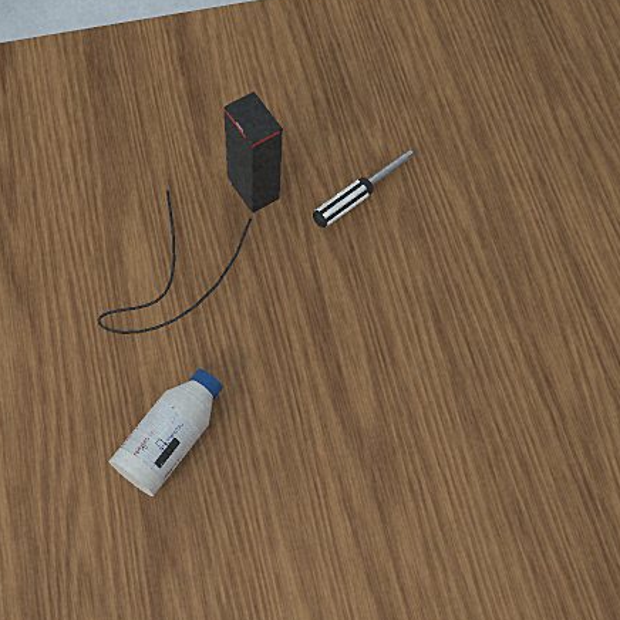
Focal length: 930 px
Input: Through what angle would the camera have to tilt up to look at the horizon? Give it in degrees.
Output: 66°
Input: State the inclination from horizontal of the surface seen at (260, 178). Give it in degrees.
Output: 90°
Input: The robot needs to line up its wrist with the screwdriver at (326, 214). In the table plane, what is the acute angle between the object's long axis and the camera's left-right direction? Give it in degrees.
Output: 40°
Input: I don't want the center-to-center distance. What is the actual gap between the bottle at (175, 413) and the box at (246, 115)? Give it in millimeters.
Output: 193 millimetres
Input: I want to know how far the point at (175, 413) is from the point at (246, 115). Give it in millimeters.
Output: 288 millimetres
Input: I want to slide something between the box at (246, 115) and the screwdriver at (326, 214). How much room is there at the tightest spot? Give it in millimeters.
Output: 41 millimetres
